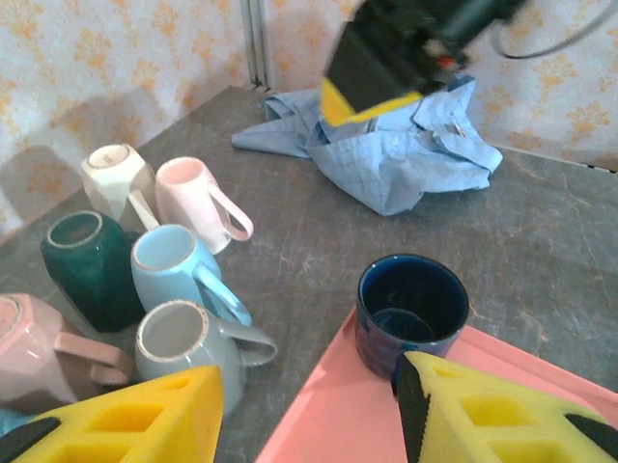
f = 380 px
Q1. If this shot were displayed mirrored, like a selfie preview, is the light blue mug at column 175, row 267 on the left or right of the navy mug at column 412, row 306?
A1. right

Q2. If the light blue mug at column 175, row 267 shifted slightly right in the frame, would the horizontal distance between the light blue mug at column 175, row 267 and the navy mug at column 412, row 306 shrink?
A2. yes

